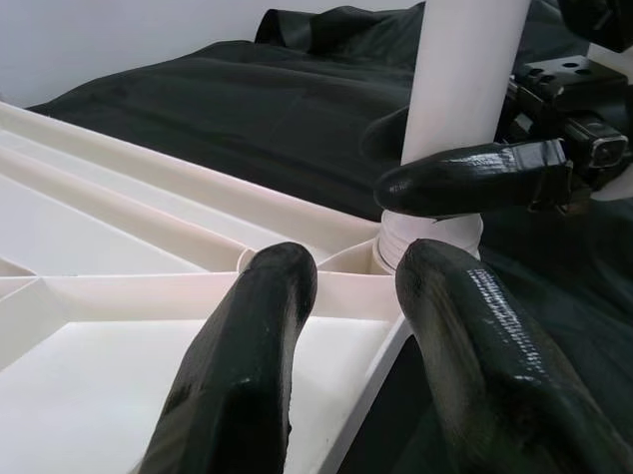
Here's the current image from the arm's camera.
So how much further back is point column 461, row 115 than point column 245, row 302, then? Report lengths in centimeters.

9.7

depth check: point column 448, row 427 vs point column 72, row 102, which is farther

point column 72, row 102

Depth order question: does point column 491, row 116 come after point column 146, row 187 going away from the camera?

no

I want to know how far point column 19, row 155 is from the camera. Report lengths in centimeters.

30.7

